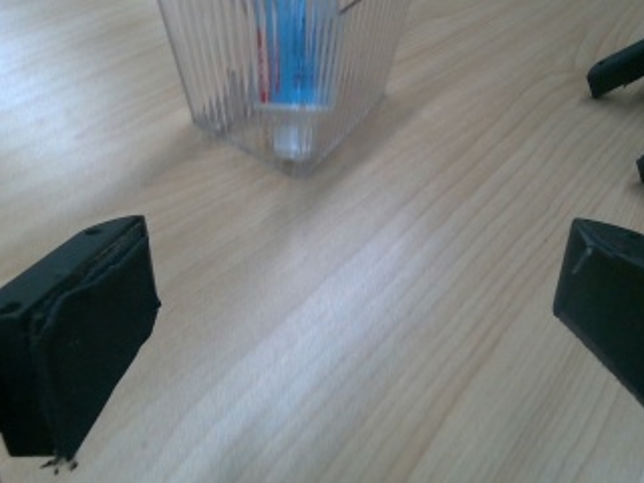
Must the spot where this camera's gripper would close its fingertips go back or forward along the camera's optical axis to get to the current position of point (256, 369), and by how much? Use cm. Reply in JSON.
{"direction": "forward", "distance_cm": 6.5}

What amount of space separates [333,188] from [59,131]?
0.16 m

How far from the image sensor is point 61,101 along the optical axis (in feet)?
0.85

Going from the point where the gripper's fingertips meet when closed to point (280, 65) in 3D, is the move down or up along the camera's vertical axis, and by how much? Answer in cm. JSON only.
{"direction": "up", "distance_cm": 7.6}

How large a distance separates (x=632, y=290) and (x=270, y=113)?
171 millimetres

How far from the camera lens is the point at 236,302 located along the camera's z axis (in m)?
0.19

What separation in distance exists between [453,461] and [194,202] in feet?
0.54

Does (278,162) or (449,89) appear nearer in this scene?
(278,162)

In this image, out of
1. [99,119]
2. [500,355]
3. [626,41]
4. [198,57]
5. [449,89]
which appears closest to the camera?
[500,355]

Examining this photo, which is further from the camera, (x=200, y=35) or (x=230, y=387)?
(x=200, y=35)

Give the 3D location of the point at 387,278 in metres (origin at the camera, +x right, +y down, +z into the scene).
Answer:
(0.031, 0.017, 0.205)

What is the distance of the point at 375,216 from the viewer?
0.23m

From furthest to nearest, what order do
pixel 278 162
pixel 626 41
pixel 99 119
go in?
pixel 626 41, pixel 99 119, pixel 278 162

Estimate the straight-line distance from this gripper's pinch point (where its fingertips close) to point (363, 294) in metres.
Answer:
0.09

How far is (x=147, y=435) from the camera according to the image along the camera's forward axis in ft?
0.53

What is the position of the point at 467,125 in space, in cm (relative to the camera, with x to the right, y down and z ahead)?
(9.2, -7.3, 27.2)

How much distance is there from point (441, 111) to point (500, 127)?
0.04m

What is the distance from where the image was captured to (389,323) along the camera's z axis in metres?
0.19

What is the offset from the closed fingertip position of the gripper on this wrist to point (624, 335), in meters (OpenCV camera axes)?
(0.040, 0.014, -0.038)

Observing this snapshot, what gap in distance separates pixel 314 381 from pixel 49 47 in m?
0.28

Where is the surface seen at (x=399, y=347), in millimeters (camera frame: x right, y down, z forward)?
(33, 45, 186)

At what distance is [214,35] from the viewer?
192 mm

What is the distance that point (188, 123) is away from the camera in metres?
0.26

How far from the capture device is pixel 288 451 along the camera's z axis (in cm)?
16.0

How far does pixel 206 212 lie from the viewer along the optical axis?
220 millimetres

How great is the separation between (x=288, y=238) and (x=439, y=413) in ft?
0.34

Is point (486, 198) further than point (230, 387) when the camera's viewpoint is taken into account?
Yes
